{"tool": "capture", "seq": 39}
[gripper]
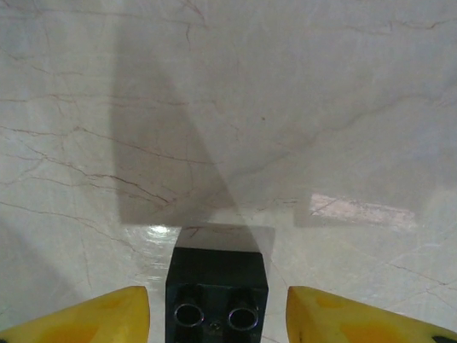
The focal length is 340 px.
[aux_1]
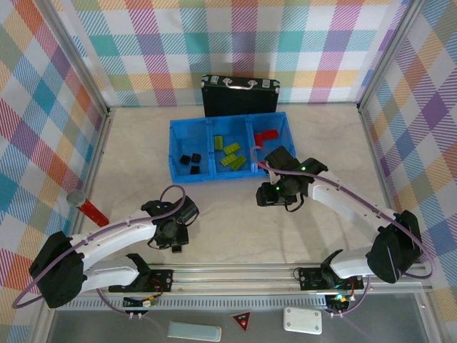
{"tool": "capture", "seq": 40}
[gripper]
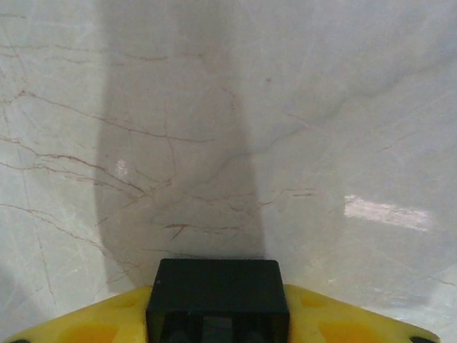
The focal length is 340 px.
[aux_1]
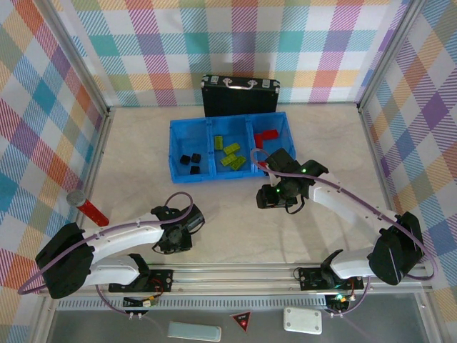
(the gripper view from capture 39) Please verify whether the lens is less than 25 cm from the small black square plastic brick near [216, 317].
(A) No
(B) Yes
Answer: (B)
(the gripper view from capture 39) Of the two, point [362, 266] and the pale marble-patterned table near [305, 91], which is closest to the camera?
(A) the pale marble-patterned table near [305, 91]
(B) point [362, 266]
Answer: (A)
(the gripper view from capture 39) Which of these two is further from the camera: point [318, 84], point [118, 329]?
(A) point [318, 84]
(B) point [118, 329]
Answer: (A)
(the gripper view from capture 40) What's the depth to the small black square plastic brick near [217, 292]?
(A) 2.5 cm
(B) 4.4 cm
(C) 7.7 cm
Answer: (C)
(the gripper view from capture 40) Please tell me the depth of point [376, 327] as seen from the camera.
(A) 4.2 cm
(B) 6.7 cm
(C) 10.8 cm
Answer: (B)
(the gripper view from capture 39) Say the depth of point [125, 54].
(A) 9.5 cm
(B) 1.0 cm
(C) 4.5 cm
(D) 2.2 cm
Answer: (A)
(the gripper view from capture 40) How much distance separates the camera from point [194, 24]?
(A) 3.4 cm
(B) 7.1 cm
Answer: (B)
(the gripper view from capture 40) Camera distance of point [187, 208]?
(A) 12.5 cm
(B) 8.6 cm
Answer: (B)
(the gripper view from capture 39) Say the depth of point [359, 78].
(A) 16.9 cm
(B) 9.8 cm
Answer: (B)
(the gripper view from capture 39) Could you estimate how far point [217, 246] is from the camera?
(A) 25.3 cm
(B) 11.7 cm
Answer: (B)
